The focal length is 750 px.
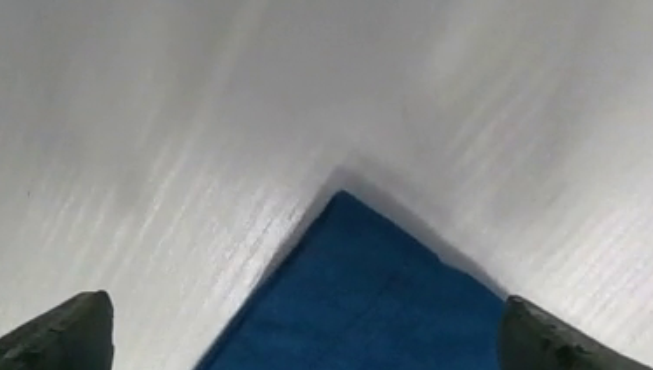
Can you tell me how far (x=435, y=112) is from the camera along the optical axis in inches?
6.23

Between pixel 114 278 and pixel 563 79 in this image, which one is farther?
pixel 114 278

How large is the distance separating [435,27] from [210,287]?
0.257 feet

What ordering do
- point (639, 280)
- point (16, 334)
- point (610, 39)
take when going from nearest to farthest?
1. point (16, 334)
2. point (610, 39)
3. point (639, 280)

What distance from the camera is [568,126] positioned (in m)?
0.16

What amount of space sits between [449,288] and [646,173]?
0.163 ft

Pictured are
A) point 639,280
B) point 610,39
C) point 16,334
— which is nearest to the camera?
point 16,334

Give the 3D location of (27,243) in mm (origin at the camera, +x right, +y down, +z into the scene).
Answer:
(-70, 14, 173)

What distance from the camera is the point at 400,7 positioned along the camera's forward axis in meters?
0.15

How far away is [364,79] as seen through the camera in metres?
0.16

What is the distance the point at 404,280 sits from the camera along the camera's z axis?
174 mm

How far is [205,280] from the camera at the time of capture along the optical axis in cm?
17.6

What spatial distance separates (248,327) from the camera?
18.0cm

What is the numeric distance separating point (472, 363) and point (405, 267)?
32 millimetres

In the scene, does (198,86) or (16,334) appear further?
(198,86)

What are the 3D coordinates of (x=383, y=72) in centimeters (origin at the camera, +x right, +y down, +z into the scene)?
(1.2, -2.3, 15.5)

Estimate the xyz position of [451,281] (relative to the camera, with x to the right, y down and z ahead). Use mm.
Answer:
(29, 23, 174)

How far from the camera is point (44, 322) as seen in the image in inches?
4.78

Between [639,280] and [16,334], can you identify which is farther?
[639,280]

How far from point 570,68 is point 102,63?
96 millimetres

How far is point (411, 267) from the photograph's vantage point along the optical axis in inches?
6.80

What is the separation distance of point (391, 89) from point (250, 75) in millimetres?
29

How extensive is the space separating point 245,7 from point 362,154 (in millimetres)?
39
